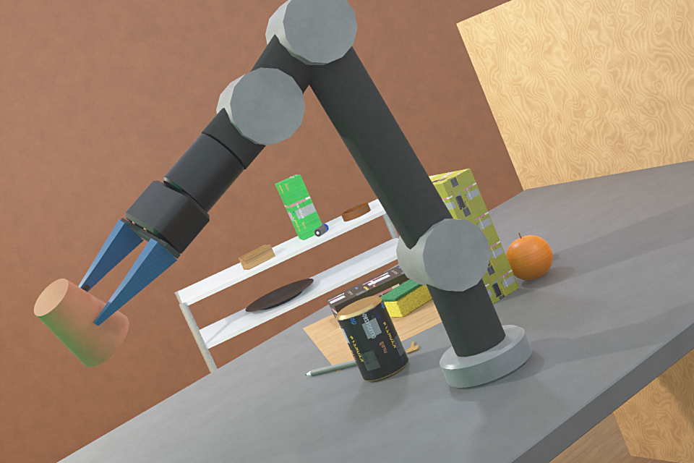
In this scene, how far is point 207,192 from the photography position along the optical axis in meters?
1.22

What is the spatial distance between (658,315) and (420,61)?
144.43 inches

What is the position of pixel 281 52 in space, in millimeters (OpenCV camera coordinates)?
(-79, -217, 1240)

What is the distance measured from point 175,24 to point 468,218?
10.673 feet

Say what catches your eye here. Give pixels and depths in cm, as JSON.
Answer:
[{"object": "can", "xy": [372, 338], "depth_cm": 148.4}, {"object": "cup", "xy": [78, 323], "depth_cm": 117.2}]

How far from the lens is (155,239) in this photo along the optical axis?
1194 millimetres

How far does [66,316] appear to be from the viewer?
45.82 inches

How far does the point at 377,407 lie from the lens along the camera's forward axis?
1.40 m

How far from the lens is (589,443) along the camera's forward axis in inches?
106.55

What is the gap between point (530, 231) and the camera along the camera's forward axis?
2005 mm

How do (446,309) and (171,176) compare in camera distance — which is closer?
(171,176)

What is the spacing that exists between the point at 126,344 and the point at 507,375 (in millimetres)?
3570

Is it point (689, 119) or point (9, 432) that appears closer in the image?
point (689, 119)

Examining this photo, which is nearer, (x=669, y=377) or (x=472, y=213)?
(x=472, y=213)

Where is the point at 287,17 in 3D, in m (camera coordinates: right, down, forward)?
(-0.071, -0.254, 1.212)

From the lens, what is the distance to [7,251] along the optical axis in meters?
4.51

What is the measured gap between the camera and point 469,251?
1.29m

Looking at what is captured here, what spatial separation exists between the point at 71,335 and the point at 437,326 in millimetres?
660
